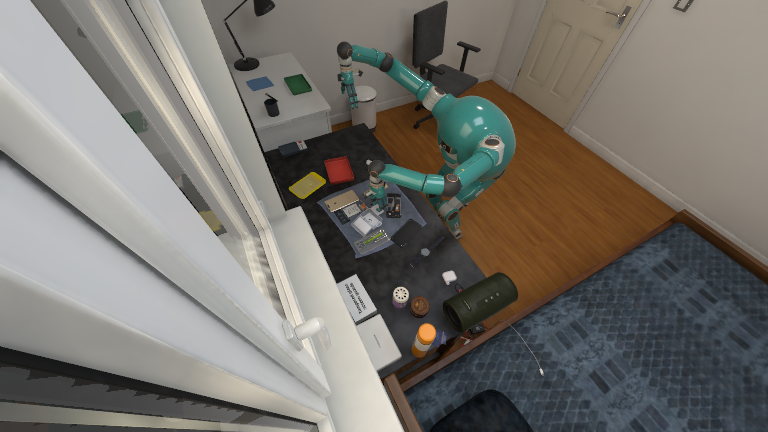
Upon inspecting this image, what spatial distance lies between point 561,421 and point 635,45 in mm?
2723

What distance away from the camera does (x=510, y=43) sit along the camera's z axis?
10.646 ft

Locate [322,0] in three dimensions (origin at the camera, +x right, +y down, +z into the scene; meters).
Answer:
(-0.460, -1.610, 2.195)

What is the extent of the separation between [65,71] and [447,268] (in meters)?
1.216

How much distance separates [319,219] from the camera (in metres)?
1.372

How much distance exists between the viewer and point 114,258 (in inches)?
5.48

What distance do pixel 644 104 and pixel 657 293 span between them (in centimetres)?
172.5

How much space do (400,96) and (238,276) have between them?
3237mm

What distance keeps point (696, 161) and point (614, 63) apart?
3.256ft

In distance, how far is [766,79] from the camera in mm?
1786

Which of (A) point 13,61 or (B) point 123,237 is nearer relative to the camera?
(A) point 13,61

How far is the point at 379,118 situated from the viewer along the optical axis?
3109mm

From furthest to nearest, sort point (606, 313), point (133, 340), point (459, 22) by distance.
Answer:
point (459, 22) > point (606, 313) > point (133, 340)

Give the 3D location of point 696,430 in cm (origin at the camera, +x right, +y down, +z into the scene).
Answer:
(121.6, 83.5, 114.3)

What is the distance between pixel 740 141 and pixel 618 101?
825 millimetres

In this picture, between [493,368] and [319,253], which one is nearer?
[319,253]

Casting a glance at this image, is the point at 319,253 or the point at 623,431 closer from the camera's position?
the point at 319,253

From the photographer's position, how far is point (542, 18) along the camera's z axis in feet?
9.321

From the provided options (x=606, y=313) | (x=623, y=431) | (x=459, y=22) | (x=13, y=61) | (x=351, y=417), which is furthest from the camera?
(x=459, y=22)

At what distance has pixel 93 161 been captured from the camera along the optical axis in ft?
0.372

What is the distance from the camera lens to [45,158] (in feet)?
0.340

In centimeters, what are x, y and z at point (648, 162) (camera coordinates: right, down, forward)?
(224.3, -45.4, 249.1)

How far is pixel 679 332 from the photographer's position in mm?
1368
